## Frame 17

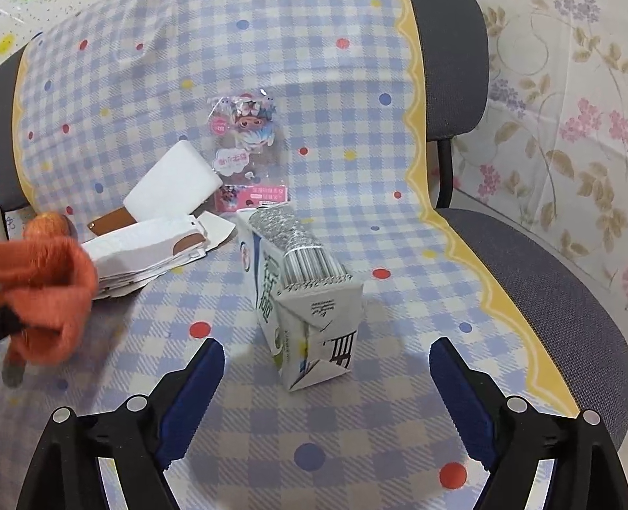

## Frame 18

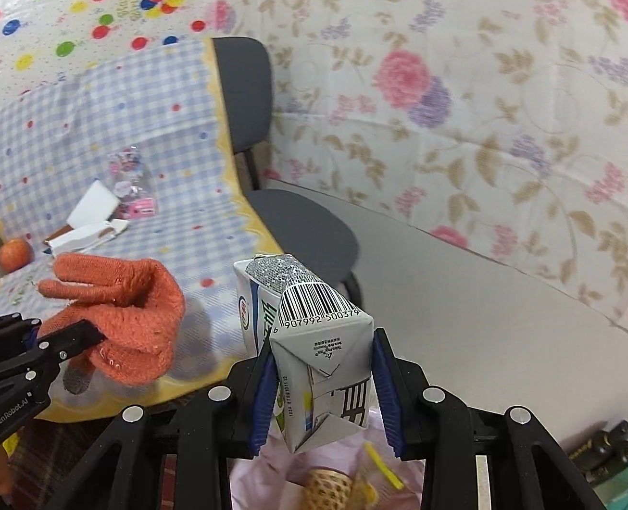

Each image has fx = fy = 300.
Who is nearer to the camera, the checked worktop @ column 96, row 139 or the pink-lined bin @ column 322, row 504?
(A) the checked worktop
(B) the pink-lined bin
(B) the pink-lined bin

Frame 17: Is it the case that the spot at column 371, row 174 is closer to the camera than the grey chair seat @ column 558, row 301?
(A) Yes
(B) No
(B) No

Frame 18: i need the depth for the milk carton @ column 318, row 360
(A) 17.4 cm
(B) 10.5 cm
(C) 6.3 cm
(B) 10.5 cm

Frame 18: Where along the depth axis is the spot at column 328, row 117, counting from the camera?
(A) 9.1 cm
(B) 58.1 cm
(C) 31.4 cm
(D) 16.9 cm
(B) 58.1 cm

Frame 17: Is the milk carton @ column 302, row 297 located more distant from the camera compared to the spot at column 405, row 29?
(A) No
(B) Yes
(A) No

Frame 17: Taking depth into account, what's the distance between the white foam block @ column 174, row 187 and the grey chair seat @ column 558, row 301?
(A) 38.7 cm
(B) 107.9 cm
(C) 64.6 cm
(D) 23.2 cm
(A) 38.7 cm

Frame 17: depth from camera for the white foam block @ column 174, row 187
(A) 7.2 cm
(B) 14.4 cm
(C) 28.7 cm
(C) 28.7 cm

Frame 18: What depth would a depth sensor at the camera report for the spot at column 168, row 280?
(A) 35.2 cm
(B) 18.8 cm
(B) 18.8 cm

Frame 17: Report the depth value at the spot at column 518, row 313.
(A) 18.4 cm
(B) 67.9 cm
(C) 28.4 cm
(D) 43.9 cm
(A) 18.4 cm

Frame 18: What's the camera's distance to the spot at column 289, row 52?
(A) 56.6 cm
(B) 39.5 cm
(A) 56.6 cm

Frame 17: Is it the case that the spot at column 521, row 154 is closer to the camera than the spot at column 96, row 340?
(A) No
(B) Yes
(A) No

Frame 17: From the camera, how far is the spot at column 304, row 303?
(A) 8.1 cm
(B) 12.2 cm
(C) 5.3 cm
(B) 12.2 cm

